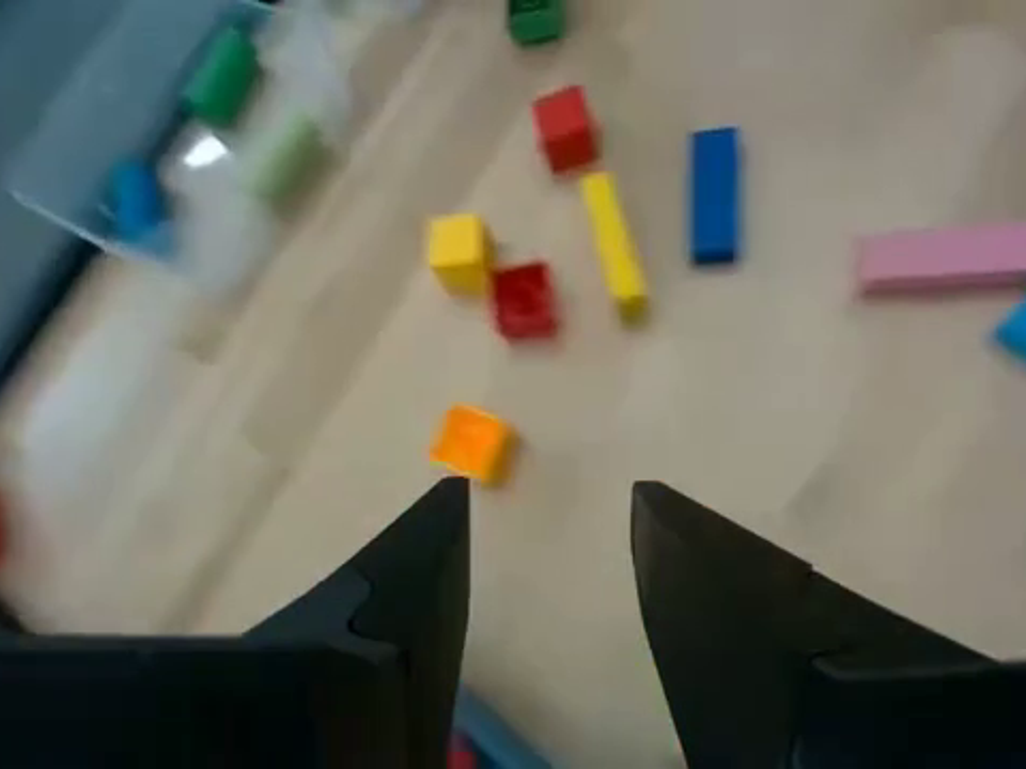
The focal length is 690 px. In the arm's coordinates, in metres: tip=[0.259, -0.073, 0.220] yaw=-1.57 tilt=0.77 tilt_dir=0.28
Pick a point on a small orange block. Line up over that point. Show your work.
Small orange block: pixel (471, 447)
Going straight down, the gripper lands at: (624, 612)
Offset right in the picture ≈ -0.066 m
Offset up in the picture ≈ 0.078 m
Picture right, in the arm's axes = (cos(yaw), sin(yaw)) = (cos(-1.57), sin(-1.57)) = (0.001, -1.000)
Picture up, in the arm's axes = (-sin(yaw), cos(yaw)) = (1.000, 0.001)
Move = offset right × picture right + offset up × picture up = -0.066 × (0.001, -1.000) + 0.078 × (1.000, 0.001) = (0.078, 0.066) m
Goal = tip + move = (0.259, -0.073) + (0.078, 0.066) = (0.337, -0.007) m
Length of the move = √(0.078² + 0.066²) = 0.102 m
Lined up to begin with (within 0.02 m)? 0.102 ≥ 0.02, so no
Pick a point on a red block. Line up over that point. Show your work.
Red block: pixel (565, 127)
Going straight down, the gripper lands at: (624, 612)
Offset right in the picture ≈ -0.008 m
Offset up in the picture ≈ 0.247 m
Picture right, in the arm's axes = (cos(yaw), sin(yaw)) = (cos(-1.57), sin(-1.57)) = (0.001, -1.000)
Picture up, in the arm's axes = (-sin(yaw), cos(yaw)) = (1.000, 0.001)
Move = offset right × picture right + offset up × picture up = -0.008 × (0.001, -1.000) + 0.247 × (1.000, 0.001) = (0.247, 0.008) m
Goal = tip + move = (0.259, -0.073) + (0.247, 0.008) = (0.506, -0.065) m
Length of the move = √(0.247² + 0.008²) = 0.247 m
Lined up to begin with (within 0.02 m)? 0.247 ≥ 0.02, so no
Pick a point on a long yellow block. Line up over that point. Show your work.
Long yellow block: pixel (614, 238)
Going straight down, the gripper lands at: (624, 612)
Offset right in the picture ≈ 0.012 m
Offset up in the picture ≈ 0.178 m
Picture right, in the arm's axes = (cos(yaw), sin(yaw)) = (cos(-1.57), sin(-1.57)) = (0.001, -1.000)
Picture up, in the arm's axes = (-sin(yaw), cos(yaw)) = (1.000, 0.001)
Move = offset right × picture right + offset up × picture up = 0.012 × (0.001, -1.000) + 0.178 × (1.000, 0.001) = (0.178, -0.012) m
Goal = tip + move = (0.259, -0.073) + (0.178, -0.012) = (0.437, -0.085) m
Length of the move = √(0.178² + (-0.012)²) = 0.178 m
Lined up to begin with (within 0.02 m)? 0.178 ≥ 0.02, so no
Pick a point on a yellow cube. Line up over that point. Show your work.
Yellow cube: pixel (456, 238)
Going straight down, the gripper lands at: (624, 612)
Offset right in the picture ≈ -0.070 m
Offset up in the picture ≈ 0.190 m
Picture right, in the arm's axes = (cos(yaw), sin(yaw)) = (cos(-1.57), sin(-1.57)) = (0.001, -1.000)
Picture up, in the arm's axes = (-sin(yaw), cos(yaw)) = (1.000, 0.001)
Move = offset right × picture right + offset up × picture up = -0.070 × (0.001, -1.000) + 0.190 × (1.000, 0.001) = (0.190, 0.070) m
Goal = tip + move = (0.259, -0.073) + (0.190, 0.070) = (0.449, -0.003) m
Length of the move = √(0.190² + 0.070²) = 0.202 m
Lined up to begin with (within 0.02 m)? 0.202 ≥ 0.02, so no
